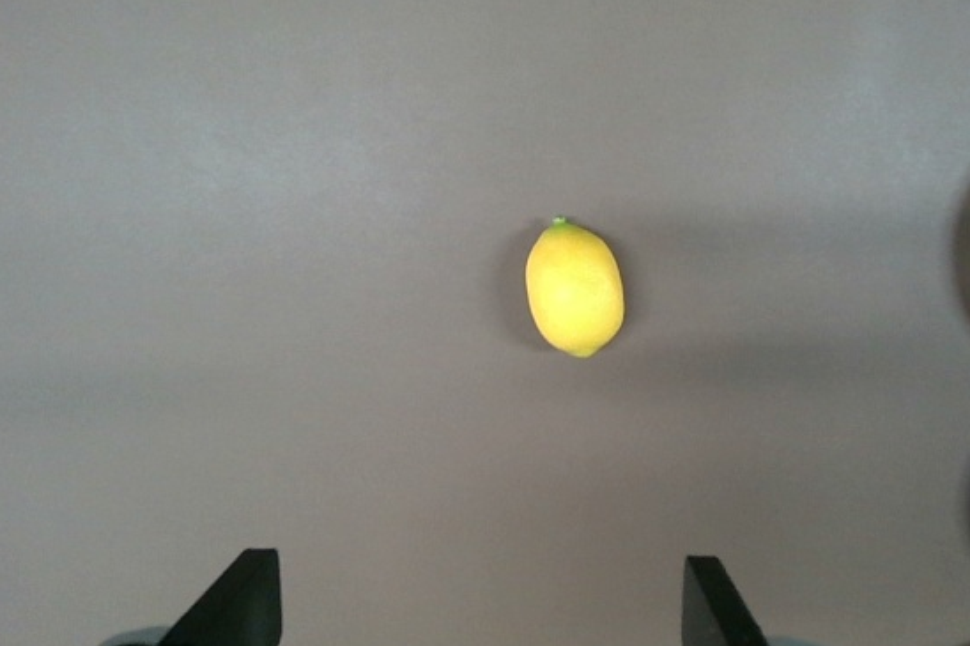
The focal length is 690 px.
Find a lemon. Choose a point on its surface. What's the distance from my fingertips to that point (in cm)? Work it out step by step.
Where the fingertips would meet: pixel (482, 589), depth: about 16.4 cm
Lemon: pixel (574, 278), depth: about 43.5 cm
Ahead = object depth - fingertip depth = 43.5 - 16.4 = 27.1 cm
Right of the fingertips: about 4.1 cm
Down from the fingertips: about -9.5 cm
Total distance = sqrt(ahead^2 + right^2 + down^2) = sqrt(27.1^2 + 4.1^2 + (-9.5)^2) = 29.0 cm
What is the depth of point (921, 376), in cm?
51.0
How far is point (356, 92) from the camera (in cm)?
46.3
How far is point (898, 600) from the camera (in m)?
0.544
